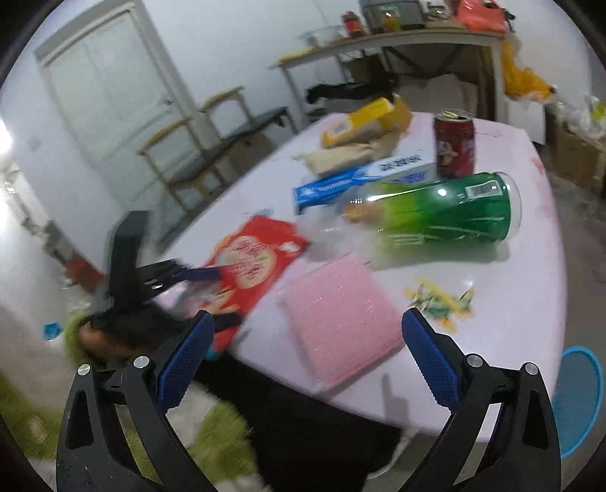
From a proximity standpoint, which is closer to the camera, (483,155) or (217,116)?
(483,155)

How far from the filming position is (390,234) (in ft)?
0.739

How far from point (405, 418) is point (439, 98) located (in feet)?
4.922

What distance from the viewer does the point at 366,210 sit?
0.773 ft

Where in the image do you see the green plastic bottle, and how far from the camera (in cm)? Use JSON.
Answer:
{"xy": [435, 215], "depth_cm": 20.0}

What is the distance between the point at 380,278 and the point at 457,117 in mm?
261

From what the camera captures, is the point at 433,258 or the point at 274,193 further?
the point at 274,193

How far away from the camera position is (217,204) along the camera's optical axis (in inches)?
20.69

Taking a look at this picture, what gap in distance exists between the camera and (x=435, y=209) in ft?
0.655

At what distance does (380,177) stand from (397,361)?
242 mm

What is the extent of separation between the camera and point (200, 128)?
1340 millimetres

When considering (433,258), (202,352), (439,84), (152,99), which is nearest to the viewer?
(202,352)

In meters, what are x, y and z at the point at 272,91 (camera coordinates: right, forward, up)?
(-0.283, 1.538, 1.253)

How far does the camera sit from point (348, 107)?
44.92 inches

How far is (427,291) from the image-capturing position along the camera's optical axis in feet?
0.714

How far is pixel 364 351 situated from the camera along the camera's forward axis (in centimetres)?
19.3

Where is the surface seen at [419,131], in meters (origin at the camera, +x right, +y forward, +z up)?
(0.261, 0.456, 0.279)

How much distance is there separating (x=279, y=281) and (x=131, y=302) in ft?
0.597
